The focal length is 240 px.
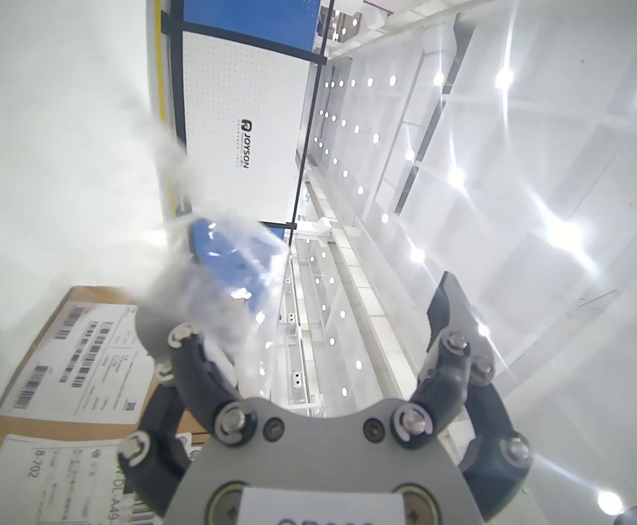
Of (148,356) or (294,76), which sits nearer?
(148,356)

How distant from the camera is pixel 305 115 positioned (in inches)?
82.91

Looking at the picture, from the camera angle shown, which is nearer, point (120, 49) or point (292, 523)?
point (292, 523)

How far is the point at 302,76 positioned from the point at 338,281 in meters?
5.785

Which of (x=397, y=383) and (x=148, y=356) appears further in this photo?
(x=397, y=383)

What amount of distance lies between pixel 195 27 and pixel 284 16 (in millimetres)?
654

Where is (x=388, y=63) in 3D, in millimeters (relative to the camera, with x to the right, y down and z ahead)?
(1567, -4946, 5682)

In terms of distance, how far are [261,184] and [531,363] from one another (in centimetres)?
460.7

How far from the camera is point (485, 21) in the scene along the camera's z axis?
3.616 meters

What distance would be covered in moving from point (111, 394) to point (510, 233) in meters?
4.949

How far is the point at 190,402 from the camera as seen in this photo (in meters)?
0.066

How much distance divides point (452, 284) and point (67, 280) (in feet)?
1.034

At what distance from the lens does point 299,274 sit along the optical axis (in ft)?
25.935

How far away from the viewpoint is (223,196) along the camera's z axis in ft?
7.495

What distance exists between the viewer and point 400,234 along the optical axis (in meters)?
5.843

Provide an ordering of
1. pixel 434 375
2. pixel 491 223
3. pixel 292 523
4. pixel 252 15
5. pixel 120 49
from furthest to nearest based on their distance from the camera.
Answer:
pixel 491 223 > pixel 252 15 > pixel 120 49 > pixel 434 375 > pixel 292 523

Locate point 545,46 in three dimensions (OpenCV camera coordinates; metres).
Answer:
(3.134, -3.072, 2.901)

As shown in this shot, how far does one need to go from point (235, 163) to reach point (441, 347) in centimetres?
242.0

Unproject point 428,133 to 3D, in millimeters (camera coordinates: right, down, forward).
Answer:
(2227, -2770, 5022)

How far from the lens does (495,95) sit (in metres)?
3.749

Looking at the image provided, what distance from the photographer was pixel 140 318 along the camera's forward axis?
0.080m

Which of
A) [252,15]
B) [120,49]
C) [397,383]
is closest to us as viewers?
[120,49]

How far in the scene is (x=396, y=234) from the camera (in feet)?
19.719
